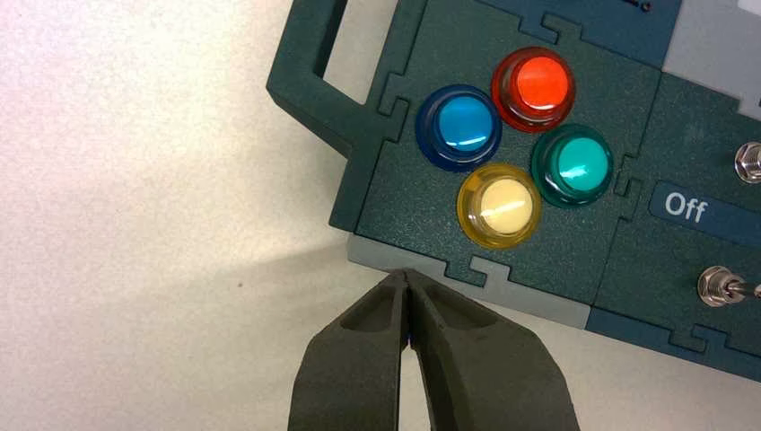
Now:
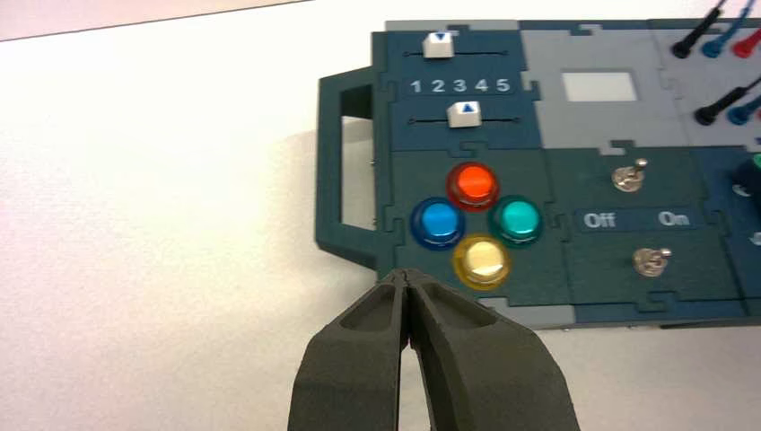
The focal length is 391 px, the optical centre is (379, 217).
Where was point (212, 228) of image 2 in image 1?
[100, 95]
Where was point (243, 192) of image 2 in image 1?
[141, 39]
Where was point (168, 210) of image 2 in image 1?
[24, 64]
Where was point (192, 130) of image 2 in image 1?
out of view
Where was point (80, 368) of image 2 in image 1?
out of view
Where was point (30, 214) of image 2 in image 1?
out of view
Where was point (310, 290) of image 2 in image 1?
[250, 185]
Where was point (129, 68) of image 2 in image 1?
out of view
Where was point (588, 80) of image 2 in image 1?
out of view
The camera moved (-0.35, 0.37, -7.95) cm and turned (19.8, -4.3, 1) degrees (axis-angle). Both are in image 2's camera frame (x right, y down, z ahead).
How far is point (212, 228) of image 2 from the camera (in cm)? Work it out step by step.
In image 1: (100, 95)
Lens distortion: small
Corrected for the turn = (100, 95) rotated by (-19.8, 4.3, -1) degrees = (152, 240)
Disparity in x = 152 - 212 = -60 px
Pixels from centre = 152 - 379 = -227 px
Depth = (focal length * move right - pixels from centre * move ahead) / disparity = (391 * (-0.35) - (-227) * (-7.95)) / (-60) = (-136.85 - 1804.65) / (-60) = -1941.5 / (-60) = 32.4 cm
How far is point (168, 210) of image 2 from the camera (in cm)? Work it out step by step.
In image 1: (24, 64)
Lens distortion: small
Corrected for the turn = (24, 64) rotated by (-19.8, 4.3, -1) degrees = (93, 216)
Disparity in x = 93 - 168 = -75 px
Pixels from centre = 93 - 379 = -286 px
Depth = (focal length * move right - pixels from centre * move ahead) / disparity = (391 * (-0.35) - (-286) * (-7.95)) / (-75) = (-136.85 - 2273.7) / (-75) = -2410.55 / (-75) = 32.1 cm
